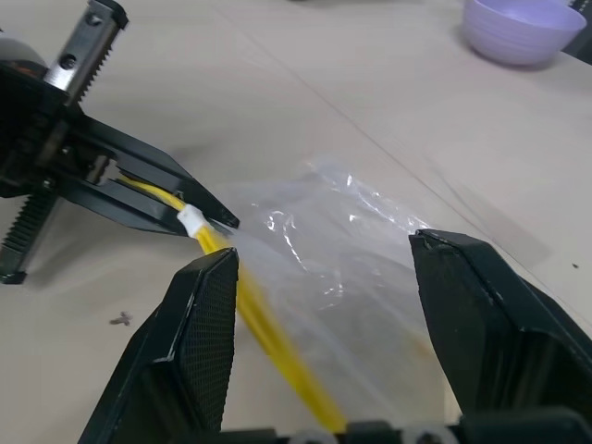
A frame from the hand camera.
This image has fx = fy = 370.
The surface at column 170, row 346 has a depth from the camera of 62 millimeters.
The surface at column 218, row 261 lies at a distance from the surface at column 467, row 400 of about 61 millimeters.
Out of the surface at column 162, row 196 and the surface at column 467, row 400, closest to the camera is the surface at column 467, row 400.
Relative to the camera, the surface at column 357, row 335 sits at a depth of 172 millimeters.
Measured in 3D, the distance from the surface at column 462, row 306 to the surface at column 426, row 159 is 231 millimeters.
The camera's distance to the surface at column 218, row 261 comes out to 91 millimeters.
